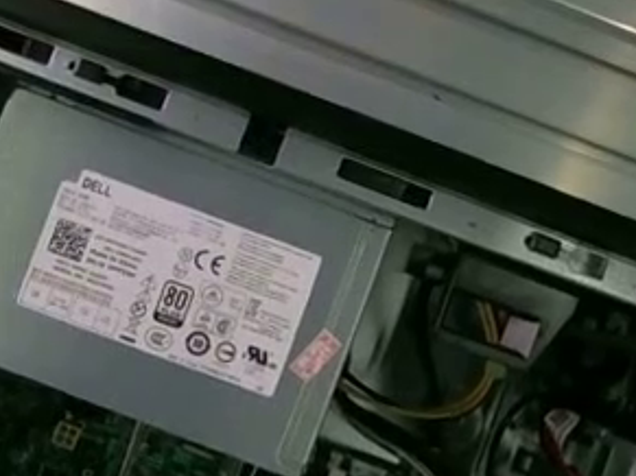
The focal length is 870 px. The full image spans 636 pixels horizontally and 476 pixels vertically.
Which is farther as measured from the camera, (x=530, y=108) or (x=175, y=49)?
(x=530, y=108)

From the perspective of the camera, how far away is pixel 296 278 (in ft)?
0.818

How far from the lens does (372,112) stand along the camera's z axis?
41.8 centimetres

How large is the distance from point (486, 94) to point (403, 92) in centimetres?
4.1

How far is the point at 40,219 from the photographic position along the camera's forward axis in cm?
24.1

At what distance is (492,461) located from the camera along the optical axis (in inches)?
15.98

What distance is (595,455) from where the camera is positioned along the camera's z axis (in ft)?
1.352

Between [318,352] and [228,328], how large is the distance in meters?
0.027

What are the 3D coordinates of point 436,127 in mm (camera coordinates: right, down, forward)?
(56, -53, 421)

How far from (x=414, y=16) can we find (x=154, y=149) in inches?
8.56

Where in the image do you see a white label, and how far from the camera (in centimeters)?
(175, 289), 24.5 centimeters

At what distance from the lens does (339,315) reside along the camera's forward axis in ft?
0.824

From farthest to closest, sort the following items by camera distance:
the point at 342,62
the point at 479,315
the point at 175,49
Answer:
1. the point at 342,62
2. the point at 479,315
3. the point at 175,49

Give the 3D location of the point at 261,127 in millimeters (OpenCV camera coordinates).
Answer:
(-16, -31, 241)

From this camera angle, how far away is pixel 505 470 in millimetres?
406

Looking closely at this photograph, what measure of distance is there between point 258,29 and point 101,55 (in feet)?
0.617

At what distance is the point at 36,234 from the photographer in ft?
0.789

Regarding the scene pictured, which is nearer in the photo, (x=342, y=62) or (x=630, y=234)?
(x=630, y=234)
